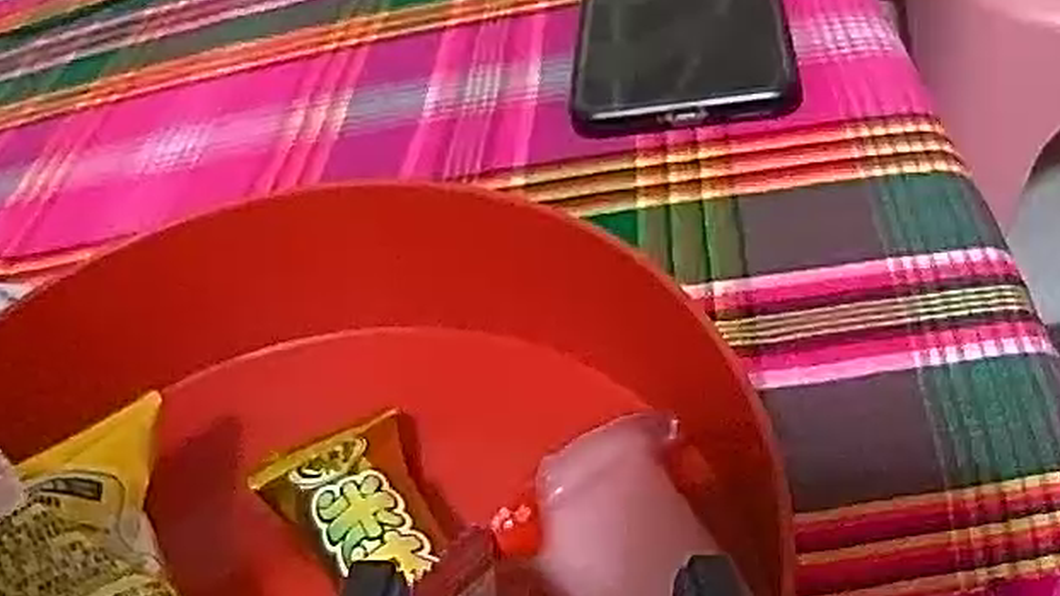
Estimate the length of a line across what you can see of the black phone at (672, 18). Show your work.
Real size: about 7.5 cm
Opposite edges: (581, 29), (783, 5)
Size in pixels = sqrt((783 - 581)^2 + (29 - 5)^2) = 203 px
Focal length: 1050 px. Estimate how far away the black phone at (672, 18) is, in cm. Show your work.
Depth = focal length * real size / size in pixels = 1050 * 7.5 / 203 = 38.8 cm
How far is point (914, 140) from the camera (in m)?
0.302
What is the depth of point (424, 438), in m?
0.251
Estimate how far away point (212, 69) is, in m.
0.451
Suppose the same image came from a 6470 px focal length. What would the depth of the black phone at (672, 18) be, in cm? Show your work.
Depth = focal length * real size / size in pixels = 6470 * 7.5 / 203 = 239.0 cm
